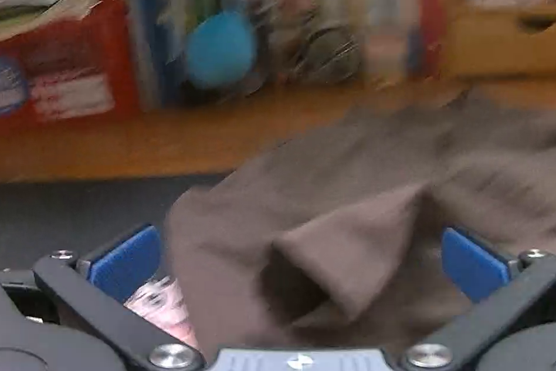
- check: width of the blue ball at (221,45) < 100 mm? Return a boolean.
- true
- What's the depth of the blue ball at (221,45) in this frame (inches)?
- 17.3 in
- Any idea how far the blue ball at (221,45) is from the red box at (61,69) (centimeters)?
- 18.5 cm
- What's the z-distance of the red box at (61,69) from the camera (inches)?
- 16.9 in
